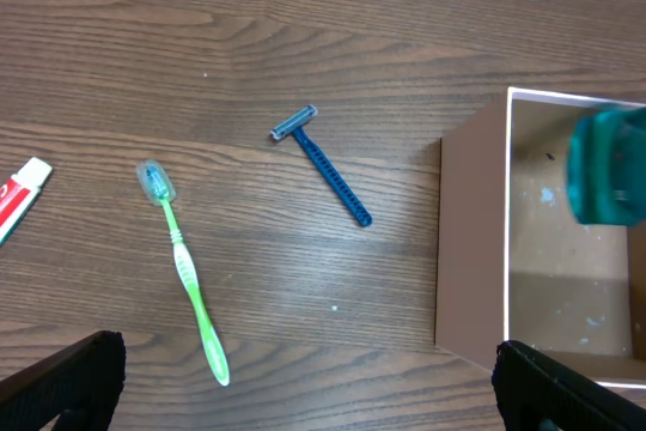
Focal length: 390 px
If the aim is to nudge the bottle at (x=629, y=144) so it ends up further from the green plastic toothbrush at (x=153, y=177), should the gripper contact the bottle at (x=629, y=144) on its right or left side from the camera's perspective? left
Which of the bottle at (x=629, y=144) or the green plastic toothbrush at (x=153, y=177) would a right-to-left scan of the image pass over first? the bottle
